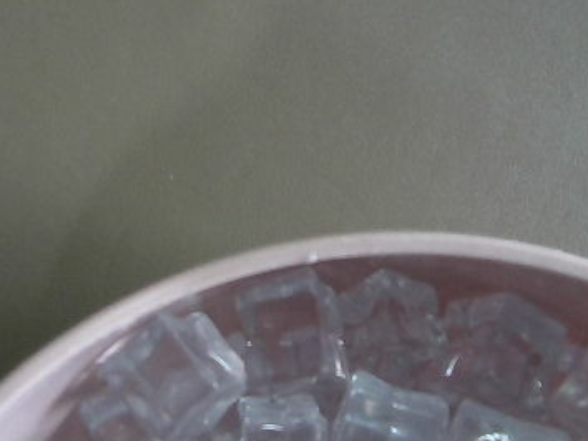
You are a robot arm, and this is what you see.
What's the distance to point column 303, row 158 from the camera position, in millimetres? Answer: roughly 223 mm
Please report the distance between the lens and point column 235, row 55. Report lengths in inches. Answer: roughly 8.6 in
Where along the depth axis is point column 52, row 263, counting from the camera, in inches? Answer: roughly 8.8 in
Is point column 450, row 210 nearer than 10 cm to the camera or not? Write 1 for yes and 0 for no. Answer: 0
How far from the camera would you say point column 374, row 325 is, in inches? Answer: roughly 7.1 in
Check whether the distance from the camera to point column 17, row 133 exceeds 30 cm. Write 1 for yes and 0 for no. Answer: 0
